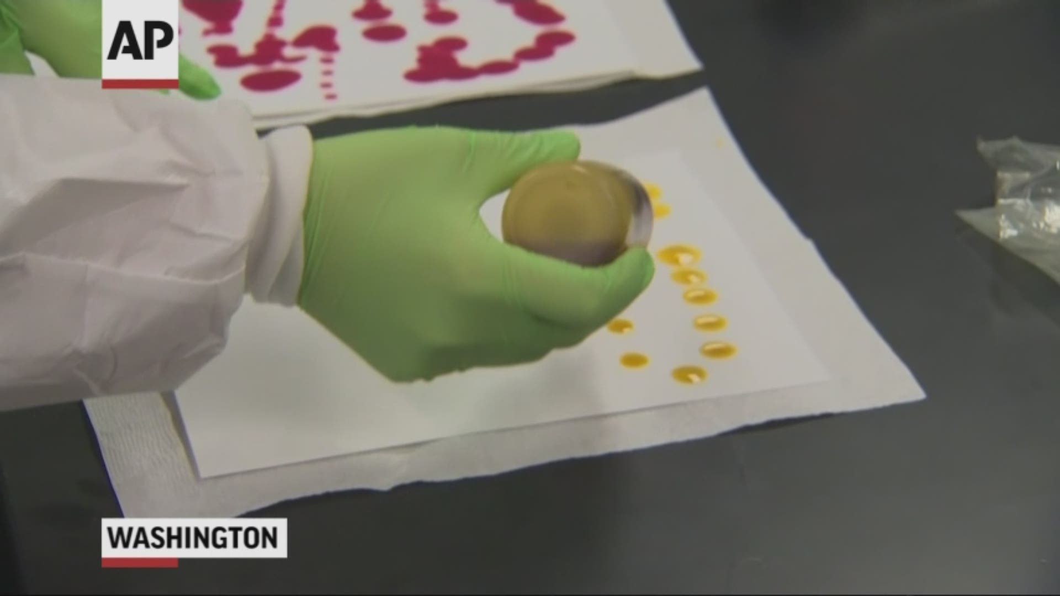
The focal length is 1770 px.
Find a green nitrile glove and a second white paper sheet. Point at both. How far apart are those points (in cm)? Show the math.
Green nitrile glove: at (442, 256), depth ~ 75.9 cm
Second white paper sheet: at (373, 411), depth ~ 81.8 cm
Difference in the image plane ~ 7.9 cm
Depth difference = 81.8 - 75.9 = 5.9 cm
Straight-line distance = sqrt(difference in the image plane**2 + depth difference**2) = sqrt(7.9**2 + 5.9**2) = 9.9 cm
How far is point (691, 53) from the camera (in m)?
1.07
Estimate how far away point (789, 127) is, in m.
1.00
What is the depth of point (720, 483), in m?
0.77
